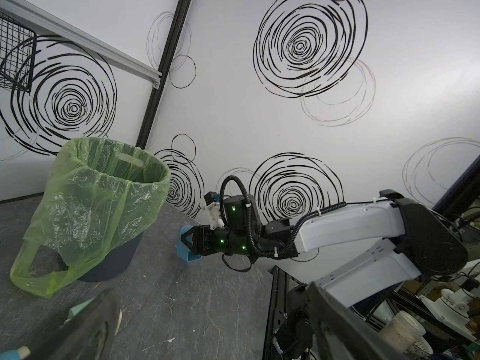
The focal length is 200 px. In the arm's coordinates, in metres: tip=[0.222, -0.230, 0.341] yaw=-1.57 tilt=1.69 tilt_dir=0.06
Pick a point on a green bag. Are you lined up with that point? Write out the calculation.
Green bag: at (108, 180)
Going straight down, the gripper lands: below the picture
Error right in the picture ≈ -0.143 m
Error up in the picture ≈ 0.238 m
Picture right, in the arm's axes = (cos(yaw), sin(yaw)) = (cos(-1.57), sin(-1.57)) = (0.001, -1.000)
Picture up, in the arm's axes = (-sin(yaw), cos(yaw)) = (1.000, 0.001)
Move = error right × picture right + error up × picture up = -0.143 × (0.001, -1.000) + 0.238 × (1.000, 0.001) = (0.238, 0.143) m
Goal = tip + move = (0.222, -0.230) + (0.238, 0.143) = (0.460, -0.087) m
Length of the move = √(0.238² + 0.143²) = 0.278 m
Lined up (within 0.02 m)? 0.278 ≥ 0.02, so no
